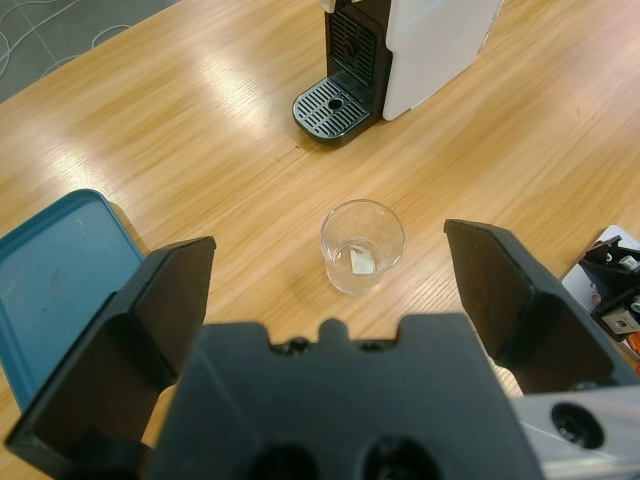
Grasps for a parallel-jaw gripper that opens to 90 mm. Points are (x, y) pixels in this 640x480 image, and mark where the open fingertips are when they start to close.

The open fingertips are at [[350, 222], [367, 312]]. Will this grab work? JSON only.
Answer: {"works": false, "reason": "finger_hits_object"}

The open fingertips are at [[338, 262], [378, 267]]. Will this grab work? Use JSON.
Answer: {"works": false, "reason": "too_narrow"}

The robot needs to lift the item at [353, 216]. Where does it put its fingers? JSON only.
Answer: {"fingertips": [[314, 234], [409, 258]]}

